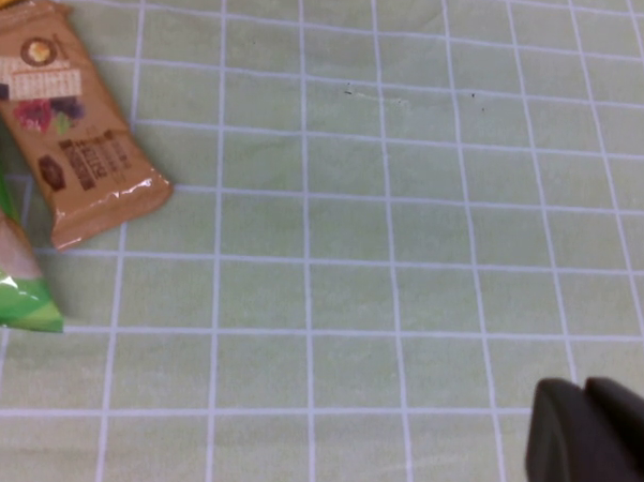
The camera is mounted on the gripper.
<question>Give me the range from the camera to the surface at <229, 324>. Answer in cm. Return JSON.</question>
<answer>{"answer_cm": 32.7}</answer>
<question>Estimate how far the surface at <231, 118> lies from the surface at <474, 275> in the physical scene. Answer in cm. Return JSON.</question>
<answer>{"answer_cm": 16.4}</answer>
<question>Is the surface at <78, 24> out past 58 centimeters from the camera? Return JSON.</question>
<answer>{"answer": false}</answer>
